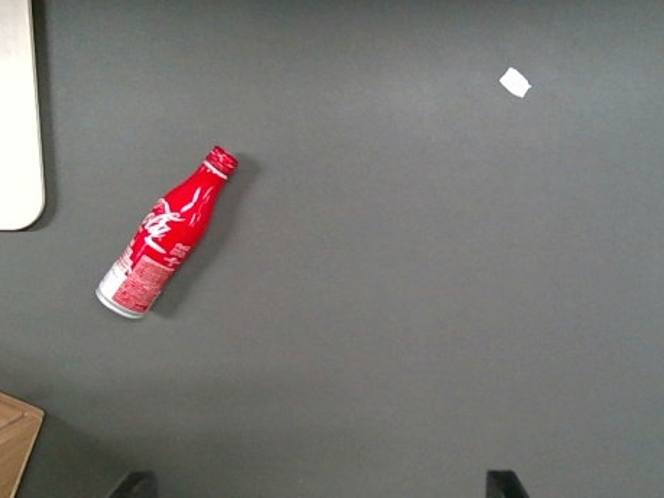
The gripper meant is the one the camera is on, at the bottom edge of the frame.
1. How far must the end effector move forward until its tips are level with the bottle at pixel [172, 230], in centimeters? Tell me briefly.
Around 37.4 cm to go.
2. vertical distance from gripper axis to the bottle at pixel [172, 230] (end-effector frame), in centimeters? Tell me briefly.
Shift 6.1 cm up to line up.
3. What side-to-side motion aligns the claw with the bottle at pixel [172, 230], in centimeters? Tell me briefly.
Just about 15.8 cm to the left.
